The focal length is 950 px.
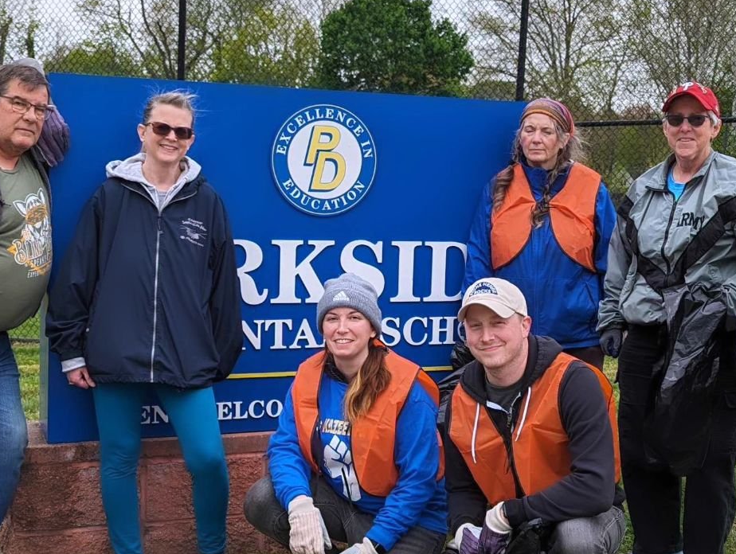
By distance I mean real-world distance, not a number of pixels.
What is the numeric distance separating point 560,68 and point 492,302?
17.0ft

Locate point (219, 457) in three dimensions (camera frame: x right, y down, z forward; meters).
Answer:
(-0.52, 0.63, 3.35)

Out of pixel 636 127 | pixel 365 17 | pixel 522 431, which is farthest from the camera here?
pixel 365 17

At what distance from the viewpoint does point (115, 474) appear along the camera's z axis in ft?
10.8

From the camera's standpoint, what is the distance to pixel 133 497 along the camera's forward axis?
3.35m

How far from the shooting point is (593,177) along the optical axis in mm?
3600

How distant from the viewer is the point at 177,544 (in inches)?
145

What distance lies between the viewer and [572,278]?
11.5 ft

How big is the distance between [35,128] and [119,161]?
1.08 ft

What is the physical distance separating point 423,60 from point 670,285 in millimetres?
10789

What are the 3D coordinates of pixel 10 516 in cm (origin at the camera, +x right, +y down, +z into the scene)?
(-129, 87, 352)

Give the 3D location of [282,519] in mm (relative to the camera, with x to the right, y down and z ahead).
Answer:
(-282, 803, 3165)

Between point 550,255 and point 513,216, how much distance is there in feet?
0.71

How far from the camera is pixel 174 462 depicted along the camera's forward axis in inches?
143

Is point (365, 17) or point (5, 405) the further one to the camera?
point (365, 17)

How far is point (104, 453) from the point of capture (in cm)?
331

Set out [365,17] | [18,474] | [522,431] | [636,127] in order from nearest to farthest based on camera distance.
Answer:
[522,431]
[18,474]
[636,127]
[365,17]

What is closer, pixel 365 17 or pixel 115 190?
pixel 115 190

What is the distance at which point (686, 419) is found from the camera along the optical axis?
3115mm

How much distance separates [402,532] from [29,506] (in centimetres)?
141

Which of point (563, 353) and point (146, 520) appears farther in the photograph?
point (146, 520)

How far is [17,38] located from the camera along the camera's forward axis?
848 cm

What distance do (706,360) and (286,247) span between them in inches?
64.7
